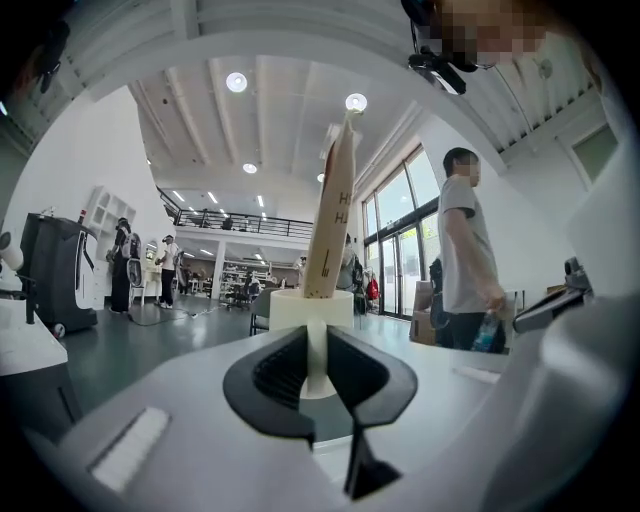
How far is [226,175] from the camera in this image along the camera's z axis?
6.248 meters

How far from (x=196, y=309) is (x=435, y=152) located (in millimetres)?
6688

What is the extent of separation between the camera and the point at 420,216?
3310 millimetres

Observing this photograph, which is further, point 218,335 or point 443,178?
point 443,178

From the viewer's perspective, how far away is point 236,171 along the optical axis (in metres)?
6.355

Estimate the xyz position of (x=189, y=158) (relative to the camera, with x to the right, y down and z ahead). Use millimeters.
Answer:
(-5934, -4519, 5113)

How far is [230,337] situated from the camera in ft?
6.061

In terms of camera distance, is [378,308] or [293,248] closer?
[378,308]

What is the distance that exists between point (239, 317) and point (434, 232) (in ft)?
16.089

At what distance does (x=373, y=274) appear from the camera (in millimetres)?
4663

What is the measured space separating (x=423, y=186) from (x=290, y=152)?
5.298 metres

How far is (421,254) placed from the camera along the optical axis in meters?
3.230

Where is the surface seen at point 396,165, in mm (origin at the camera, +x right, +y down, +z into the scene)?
(2598, -2914, 4176)

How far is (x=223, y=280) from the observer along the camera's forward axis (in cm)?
566.5

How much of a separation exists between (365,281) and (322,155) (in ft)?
15.303

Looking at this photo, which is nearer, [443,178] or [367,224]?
[443,178]

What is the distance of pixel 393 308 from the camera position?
3971 mm

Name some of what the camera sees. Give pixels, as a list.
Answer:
- tube [329, 215]
